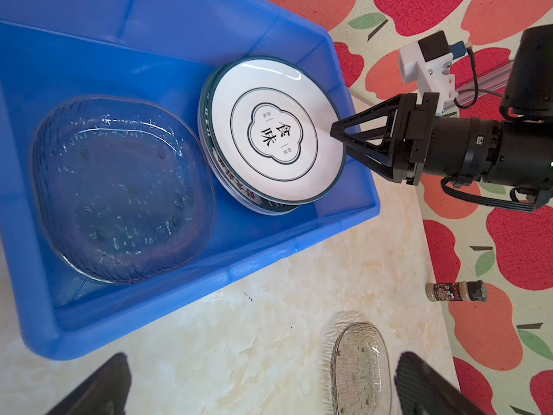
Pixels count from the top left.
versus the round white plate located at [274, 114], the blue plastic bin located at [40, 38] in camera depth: closer
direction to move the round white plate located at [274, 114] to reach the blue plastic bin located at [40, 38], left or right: left
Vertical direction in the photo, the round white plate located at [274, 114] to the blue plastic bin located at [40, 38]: up.
